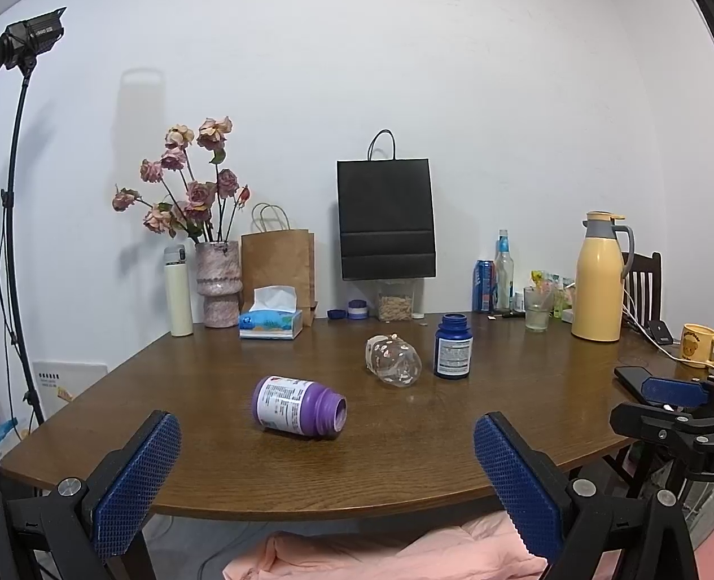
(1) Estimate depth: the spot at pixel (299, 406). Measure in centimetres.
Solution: around 35.6 centimetres
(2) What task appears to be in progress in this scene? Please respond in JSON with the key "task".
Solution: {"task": "handling bottles and containers on a table with robotic grippers"}
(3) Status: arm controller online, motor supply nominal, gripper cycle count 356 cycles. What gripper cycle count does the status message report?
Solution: 356 cycles
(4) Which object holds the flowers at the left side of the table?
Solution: The flowers are in a marbled pink and grey vase.
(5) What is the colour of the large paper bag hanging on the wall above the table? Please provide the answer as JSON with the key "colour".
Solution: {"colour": "black"}
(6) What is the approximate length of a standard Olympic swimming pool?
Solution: A standard Olympic swimming pool is 50 metres long.
